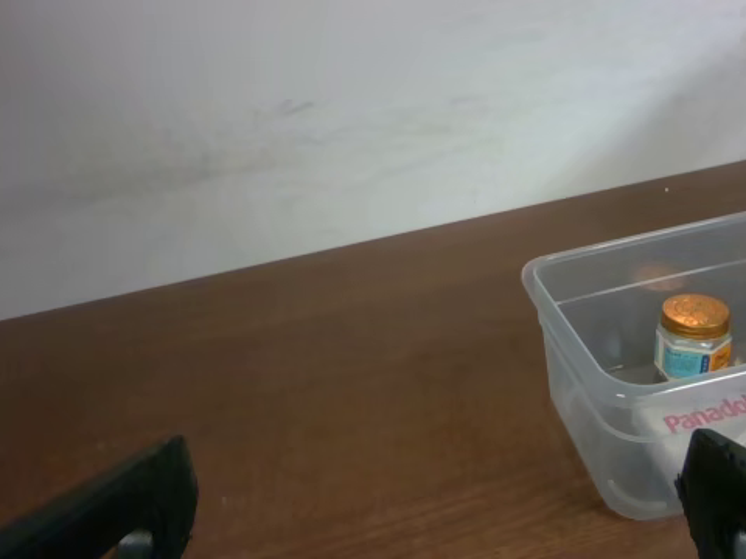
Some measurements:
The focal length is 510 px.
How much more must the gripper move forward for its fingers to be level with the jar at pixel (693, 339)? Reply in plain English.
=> The jar at pixel (693, 339) is 0.192 meters ahead.
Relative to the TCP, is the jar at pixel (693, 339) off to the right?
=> Yes.
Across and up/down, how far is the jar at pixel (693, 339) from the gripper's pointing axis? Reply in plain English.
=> You'd move 0.155 meters to the right and 0.097 meters down.
